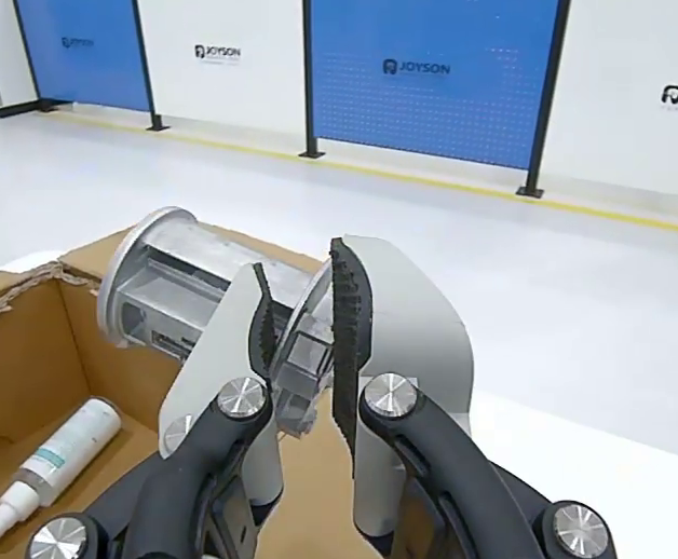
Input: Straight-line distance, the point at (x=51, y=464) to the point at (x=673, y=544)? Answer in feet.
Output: 1.7
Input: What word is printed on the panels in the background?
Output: JOYSON
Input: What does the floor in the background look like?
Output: Pale and smooth, with a yellow line.
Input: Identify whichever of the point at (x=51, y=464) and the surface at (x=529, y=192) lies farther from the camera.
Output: surface at (x=529, y=192)
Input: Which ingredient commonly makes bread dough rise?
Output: Yeast.
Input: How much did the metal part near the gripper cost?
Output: The photo cannot show its cost.
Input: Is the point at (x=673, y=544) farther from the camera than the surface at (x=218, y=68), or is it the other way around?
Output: surface at (x=218, y=68)
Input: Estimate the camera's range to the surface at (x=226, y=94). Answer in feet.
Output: 12.0
